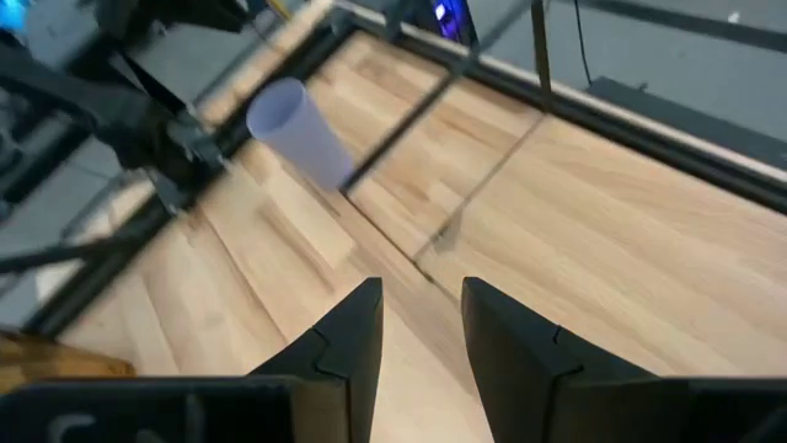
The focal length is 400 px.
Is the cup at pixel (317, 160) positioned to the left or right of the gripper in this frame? left
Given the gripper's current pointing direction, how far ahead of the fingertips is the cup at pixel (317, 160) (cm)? approx. 37.8 centimetres
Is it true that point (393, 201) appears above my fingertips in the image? yes
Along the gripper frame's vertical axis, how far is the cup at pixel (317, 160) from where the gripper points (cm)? 4.0 centimetres down
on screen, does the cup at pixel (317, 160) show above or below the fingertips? above
